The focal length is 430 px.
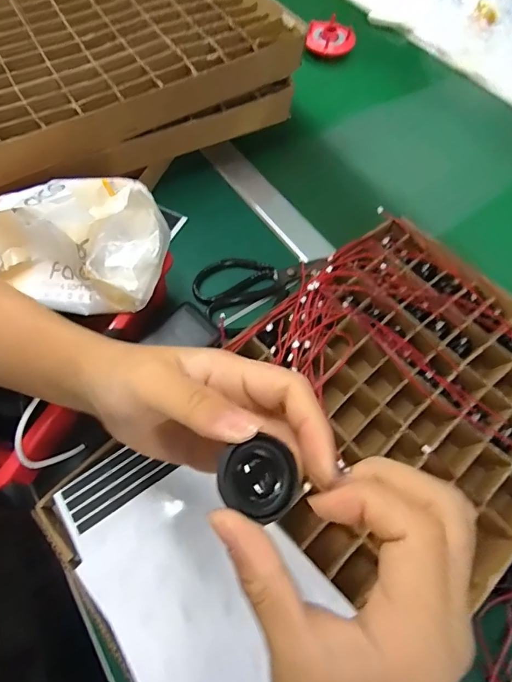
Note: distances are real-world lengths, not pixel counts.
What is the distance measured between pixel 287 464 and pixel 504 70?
0.775 metres

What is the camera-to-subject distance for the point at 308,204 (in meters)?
0.626

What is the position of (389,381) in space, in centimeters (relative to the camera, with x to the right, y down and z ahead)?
(11.7, 3.2, 41.3)

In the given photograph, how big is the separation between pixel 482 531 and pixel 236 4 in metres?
0.584

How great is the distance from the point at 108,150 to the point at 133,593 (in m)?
0.388

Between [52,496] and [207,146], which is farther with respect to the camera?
[207,146]

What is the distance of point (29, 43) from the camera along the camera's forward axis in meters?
0.391

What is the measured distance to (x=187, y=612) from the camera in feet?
1.003

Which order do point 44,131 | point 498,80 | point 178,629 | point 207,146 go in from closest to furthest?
1. point 178,629
2. point 44,131
3. point 207,146
4. point 498,80

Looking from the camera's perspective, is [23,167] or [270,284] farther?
[270,284]

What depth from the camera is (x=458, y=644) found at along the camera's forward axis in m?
0.153

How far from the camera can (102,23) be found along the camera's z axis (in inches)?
16.53

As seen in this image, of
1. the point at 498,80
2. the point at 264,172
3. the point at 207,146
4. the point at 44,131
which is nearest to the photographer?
the point at 44,131

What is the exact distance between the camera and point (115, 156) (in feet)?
1.361

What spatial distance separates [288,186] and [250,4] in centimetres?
22.6

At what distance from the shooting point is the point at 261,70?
0.441 m

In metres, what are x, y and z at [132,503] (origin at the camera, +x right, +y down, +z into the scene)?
(-0.095, 0.118, 0.324)

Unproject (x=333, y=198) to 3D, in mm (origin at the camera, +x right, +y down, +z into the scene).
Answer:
(110, -218, 634)

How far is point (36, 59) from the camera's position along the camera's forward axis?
1.264ft

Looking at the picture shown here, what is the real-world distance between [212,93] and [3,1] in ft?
0.867

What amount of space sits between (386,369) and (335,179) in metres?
0.337

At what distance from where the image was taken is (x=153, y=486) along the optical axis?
0.329 m
